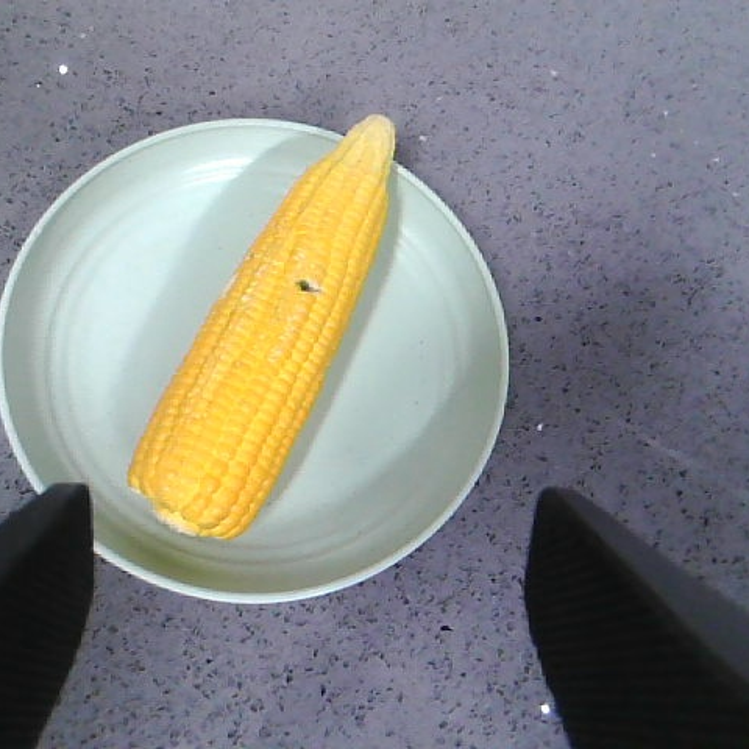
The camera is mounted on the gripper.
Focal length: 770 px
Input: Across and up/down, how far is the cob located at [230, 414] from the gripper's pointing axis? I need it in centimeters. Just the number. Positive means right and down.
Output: (-2.8, 4.0)
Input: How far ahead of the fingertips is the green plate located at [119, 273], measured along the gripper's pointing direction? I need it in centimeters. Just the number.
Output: 18.8
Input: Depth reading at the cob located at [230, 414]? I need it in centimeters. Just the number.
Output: 24.9
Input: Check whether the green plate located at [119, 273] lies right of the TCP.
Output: No.
